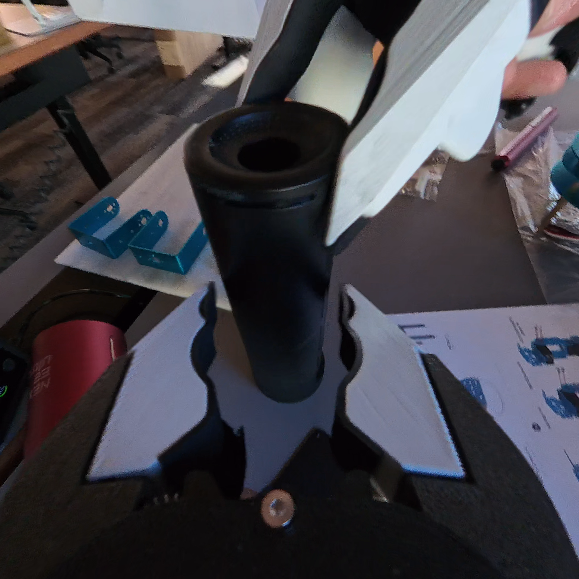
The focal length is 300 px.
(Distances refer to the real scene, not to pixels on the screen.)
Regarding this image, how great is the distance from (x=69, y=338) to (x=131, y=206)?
22.6cm

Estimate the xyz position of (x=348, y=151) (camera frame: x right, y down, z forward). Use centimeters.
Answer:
(1.5, -3.6, 8.3)

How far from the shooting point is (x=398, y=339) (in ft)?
0.318

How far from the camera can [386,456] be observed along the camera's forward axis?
0.061 m

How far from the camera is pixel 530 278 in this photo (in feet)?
0.946

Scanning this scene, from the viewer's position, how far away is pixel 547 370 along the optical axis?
23.1 centimetres

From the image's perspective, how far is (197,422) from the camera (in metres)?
0.067

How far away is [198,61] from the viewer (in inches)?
111.17

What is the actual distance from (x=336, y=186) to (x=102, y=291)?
26.8cm

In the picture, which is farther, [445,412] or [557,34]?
[557,34]

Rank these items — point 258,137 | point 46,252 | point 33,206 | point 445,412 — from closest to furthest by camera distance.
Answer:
point 445,412 < point 258,137 < point 46,252 < point 33,206

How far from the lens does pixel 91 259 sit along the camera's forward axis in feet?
1.049

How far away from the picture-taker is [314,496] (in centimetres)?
18.2

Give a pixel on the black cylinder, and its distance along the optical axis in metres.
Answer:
[268, 250], 0.100 metres

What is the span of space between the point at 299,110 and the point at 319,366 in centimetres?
14.9

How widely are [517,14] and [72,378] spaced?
24.0 centimetres

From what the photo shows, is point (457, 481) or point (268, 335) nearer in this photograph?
point (457, 481)

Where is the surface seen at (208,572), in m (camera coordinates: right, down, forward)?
(-0.012, 0.042, 0.040)
